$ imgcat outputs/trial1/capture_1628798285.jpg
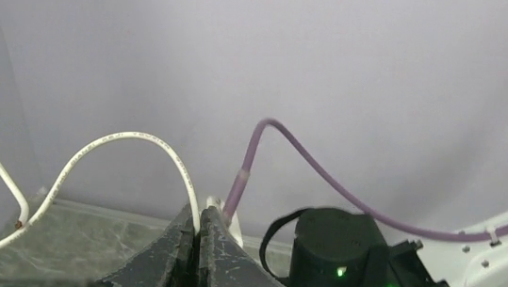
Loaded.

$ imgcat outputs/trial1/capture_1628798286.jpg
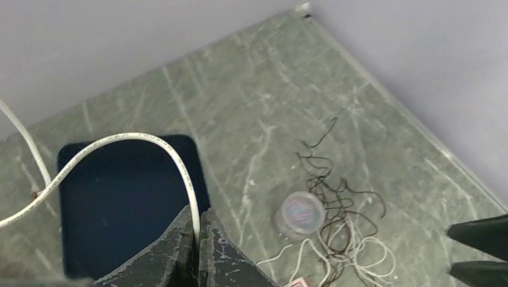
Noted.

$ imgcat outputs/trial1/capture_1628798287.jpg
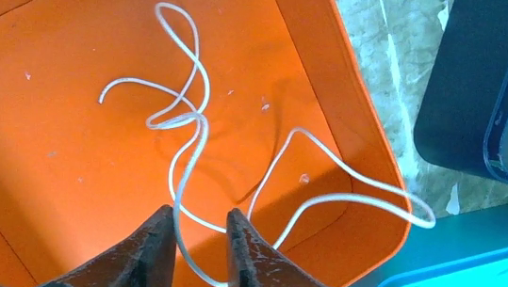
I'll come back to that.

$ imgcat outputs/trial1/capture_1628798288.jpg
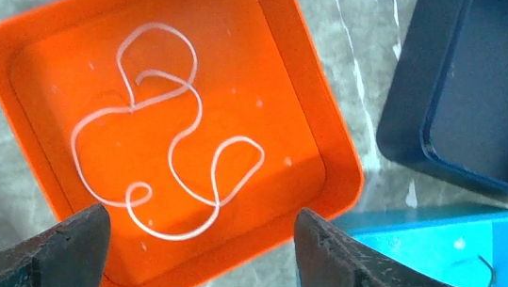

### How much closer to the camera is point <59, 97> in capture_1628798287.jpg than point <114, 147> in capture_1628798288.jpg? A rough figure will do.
0.08 meters

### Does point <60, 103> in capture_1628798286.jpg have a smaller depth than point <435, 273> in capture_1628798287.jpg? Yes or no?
no

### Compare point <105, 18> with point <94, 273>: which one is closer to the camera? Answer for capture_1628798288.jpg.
point <94, 273>

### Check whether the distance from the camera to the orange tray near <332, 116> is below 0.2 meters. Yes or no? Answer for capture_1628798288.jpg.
no

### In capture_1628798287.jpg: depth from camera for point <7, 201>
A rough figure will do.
0.19 meters

